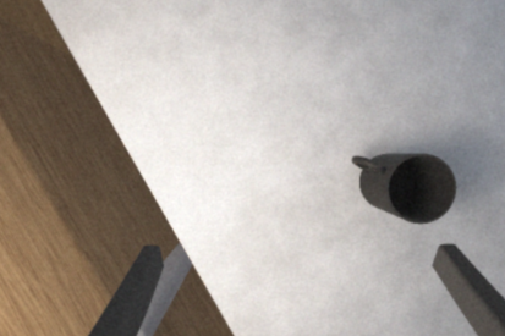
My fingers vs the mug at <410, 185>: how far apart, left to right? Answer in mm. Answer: right: 220
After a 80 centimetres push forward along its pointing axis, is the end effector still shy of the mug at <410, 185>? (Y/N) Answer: N
